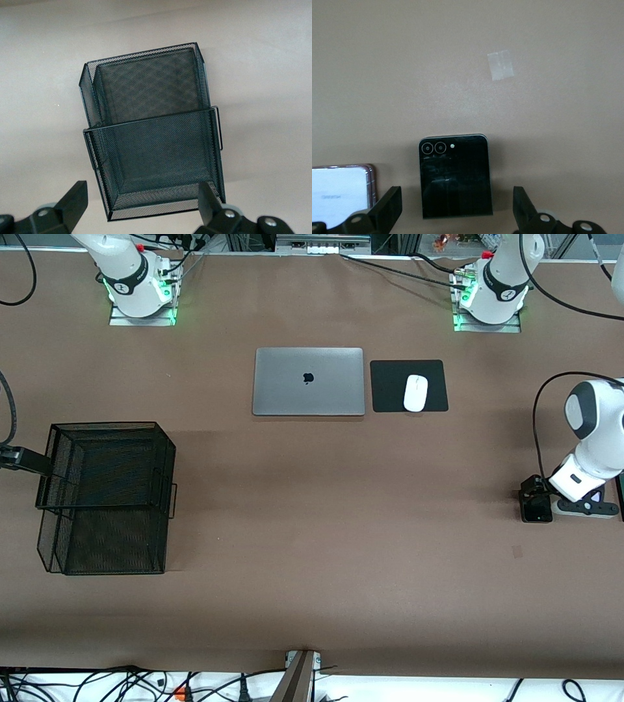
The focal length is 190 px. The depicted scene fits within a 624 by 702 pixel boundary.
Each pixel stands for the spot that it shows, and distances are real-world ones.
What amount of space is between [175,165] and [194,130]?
0.352 ft

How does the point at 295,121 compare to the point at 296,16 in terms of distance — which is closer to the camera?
the point at 296,16

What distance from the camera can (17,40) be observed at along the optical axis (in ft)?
1.560

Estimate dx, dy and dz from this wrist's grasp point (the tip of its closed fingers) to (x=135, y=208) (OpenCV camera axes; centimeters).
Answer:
(-3.5, 13.5, 23.9)

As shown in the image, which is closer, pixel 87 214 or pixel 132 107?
pixel 132 107

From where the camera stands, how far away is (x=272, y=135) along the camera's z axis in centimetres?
49.7

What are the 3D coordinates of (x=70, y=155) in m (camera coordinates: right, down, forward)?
(-0.244, 0.105, 0.527)

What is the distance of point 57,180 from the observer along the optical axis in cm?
54.3

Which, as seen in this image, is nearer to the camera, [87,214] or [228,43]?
[228,43]

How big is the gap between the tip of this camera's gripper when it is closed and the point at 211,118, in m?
0.240

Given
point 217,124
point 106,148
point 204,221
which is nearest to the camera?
point 204,221

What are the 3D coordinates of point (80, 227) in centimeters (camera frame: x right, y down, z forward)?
(-23.5, 33.3, 57.0)

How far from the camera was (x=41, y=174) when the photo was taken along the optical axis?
0.542 m

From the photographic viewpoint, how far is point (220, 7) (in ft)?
1.458

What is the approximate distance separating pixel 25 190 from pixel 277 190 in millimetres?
731

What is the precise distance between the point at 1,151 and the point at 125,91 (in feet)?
1.316

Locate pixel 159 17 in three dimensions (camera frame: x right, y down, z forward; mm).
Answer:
(5, -242, 454)

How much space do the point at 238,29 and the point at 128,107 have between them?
0.332 m

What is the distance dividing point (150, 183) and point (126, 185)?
0.217 ft

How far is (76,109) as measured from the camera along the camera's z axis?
0.503 meters

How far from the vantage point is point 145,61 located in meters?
0.472

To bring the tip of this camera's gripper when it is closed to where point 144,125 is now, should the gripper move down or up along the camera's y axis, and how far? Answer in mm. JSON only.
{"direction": "up", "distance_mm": 39}

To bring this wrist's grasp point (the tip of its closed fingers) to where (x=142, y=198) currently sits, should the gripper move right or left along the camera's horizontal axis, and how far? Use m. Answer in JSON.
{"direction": "left", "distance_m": 0.024}

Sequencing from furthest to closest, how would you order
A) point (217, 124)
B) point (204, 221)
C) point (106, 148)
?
1. point (106, 148)
2. point (217, 124)
3. point (204, 221)

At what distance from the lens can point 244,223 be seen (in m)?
0.102

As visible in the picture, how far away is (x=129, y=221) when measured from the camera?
0.560 m

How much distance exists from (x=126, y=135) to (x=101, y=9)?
1.048ft
